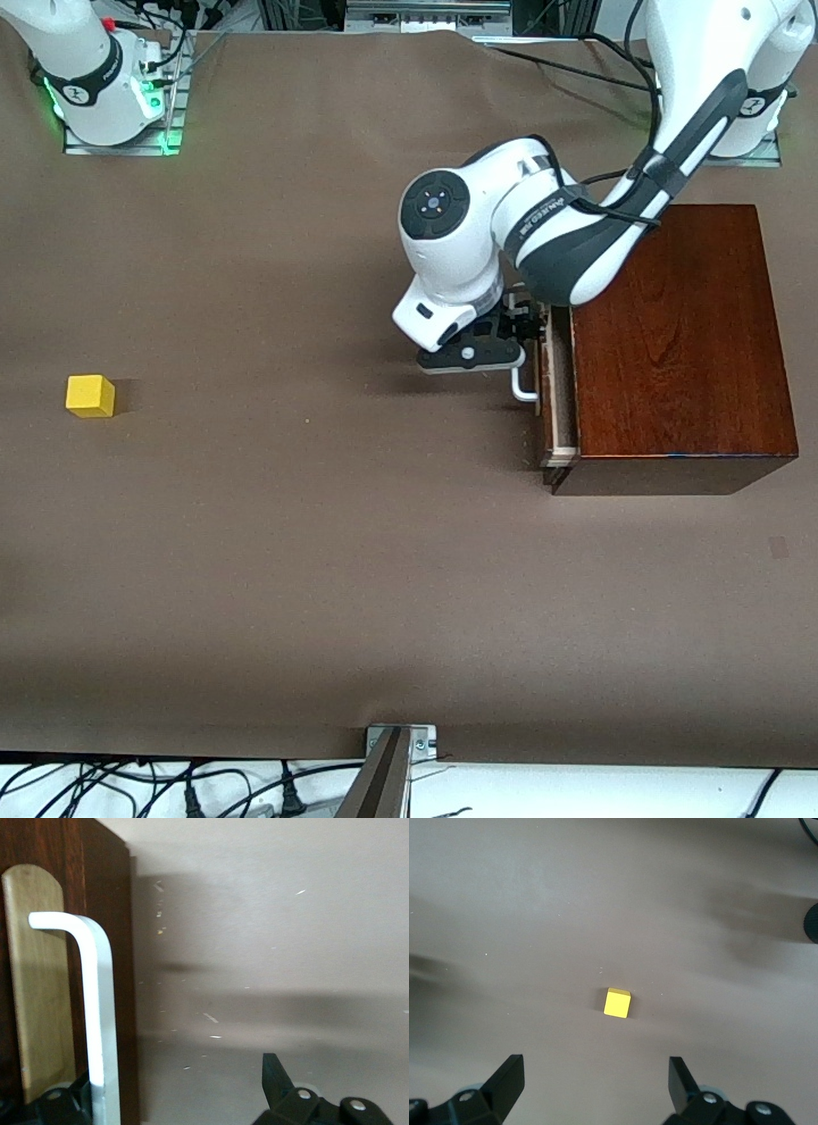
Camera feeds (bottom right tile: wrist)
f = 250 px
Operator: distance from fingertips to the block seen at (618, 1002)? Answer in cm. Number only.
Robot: 35.8
